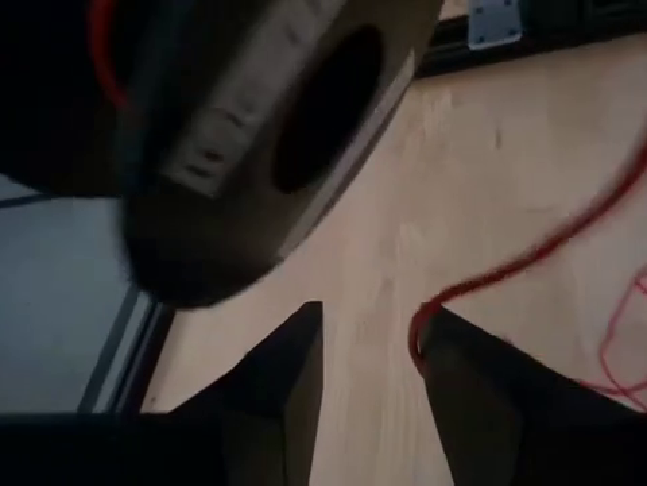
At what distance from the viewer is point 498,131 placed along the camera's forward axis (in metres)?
0.404

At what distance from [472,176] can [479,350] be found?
0.337m

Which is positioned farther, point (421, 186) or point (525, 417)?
point (421, 186)

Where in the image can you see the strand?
(539, 251)

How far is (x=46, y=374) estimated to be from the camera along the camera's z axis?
1608 millimetres

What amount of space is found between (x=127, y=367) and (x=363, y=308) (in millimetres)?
217

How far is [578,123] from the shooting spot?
375mm

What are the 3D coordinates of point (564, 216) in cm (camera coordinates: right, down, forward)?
(18.6, -2.0, 33.1)

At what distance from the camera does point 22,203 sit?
95.85 inches

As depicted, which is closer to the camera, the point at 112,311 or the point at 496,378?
the point at 496,378

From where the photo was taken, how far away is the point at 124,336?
61.72 inches

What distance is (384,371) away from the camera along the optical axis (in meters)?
0.316

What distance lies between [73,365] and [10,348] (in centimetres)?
40.4

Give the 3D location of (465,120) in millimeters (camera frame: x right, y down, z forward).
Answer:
(141, -120, 427)

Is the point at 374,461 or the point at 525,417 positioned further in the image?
the point at 374,461

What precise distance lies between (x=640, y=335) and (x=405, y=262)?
16.8 cm

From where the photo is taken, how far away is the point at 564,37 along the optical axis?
16.62 inches

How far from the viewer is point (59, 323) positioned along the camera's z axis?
5.707 feet
